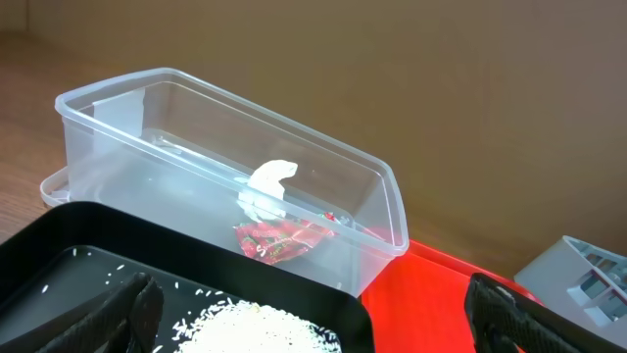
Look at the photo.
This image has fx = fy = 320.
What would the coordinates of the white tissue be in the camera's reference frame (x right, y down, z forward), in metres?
-0.044, -0.009, 0.380

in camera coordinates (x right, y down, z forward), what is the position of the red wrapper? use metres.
-0.034, 0.056, 0.276

